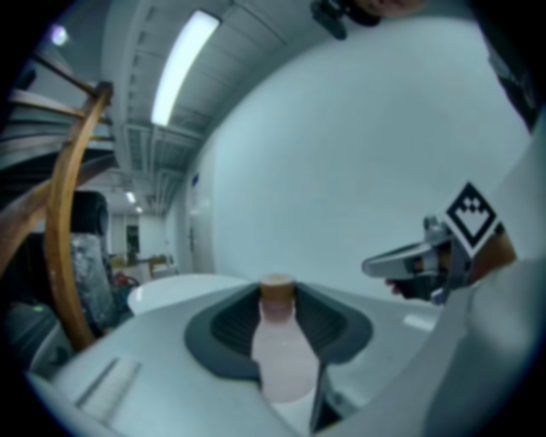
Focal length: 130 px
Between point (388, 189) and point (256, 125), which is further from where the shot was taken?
Point (256, 125)
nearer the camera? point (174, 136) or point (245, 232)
Point (245, 232)
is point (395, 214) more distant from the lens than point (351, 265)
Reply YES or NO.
NO
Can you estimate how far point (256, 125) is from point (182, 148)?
162.9 cm
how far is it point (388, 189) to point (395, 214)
7.4 cm
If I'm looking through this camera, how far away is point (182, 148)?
155.3 cm
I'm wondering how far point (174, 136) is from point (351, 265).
209.0 cm
